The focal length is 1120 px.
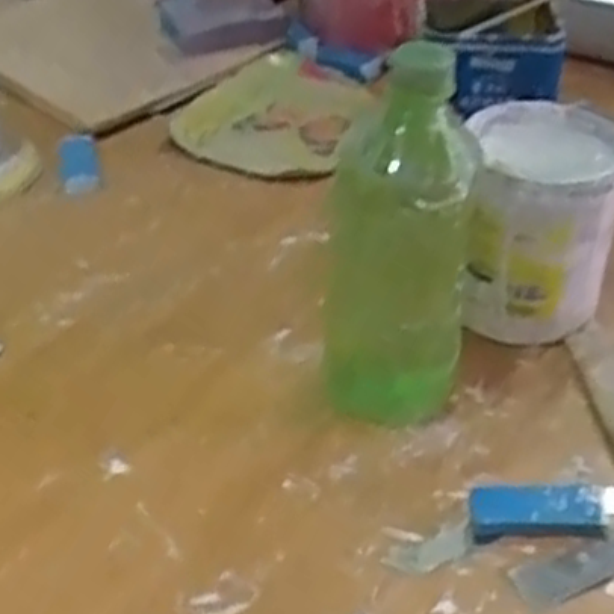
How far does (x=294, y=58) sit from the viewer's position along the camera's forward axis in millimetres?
959

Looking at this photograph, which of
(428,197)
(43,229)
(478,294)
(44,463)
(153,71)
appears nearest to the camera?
(428,197)

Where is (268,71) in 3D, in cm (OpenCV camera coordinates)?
(-3.3, -20.0, 94.7)

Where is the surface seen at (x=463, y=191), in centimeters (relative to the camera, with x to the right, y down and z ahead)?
(7.9, -5.9, 57.0)

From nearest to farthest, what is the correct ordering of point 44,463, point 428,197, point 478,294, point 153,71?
point 428,197
point 44,463
point 478,294
point 153,71

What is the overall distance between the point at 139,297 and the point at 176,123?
0.209 m

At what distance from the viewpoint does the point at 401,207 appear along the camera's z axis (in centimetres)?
55.1

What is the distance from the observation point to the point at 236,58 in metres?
0.949

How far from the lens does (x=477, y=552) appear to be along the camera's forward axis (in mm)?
571

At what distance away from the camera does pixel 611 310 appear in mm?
711

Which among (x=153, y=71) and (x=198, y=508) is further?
(x=153, y=71)

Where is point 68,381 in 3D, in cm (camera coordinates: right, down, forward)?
(-14.0, 4.4, 65.6)

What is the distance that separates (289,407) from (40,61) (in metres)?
0.424

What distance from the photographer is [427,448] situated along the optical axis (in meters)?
0.627

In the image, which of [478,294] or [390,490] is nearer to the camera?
[390,490]

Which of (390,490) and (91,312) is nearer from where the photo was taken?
(390,490)

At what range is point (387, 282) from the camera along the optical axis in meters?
0.584

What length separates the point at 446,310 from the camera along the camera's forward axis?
23.50 inches

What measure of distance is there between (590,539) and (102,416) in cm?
27.2

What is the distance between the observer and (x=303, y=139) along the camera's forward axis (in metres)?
0.892

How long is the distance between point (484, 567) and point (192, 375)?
0.674 ft

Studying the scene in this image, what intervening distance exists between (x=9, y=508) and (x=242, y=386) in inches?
6.03

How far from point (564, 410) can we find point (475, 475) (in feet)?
0.261
